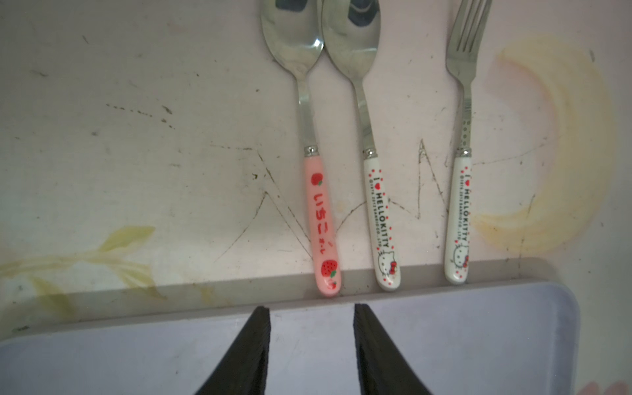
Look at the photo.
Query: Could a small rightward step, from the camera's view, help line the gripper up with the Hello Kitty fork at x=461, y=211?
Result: Yes.
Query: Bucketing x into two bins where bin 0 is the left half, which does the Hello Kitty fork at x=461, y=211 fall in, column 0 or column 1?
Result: Column 1.
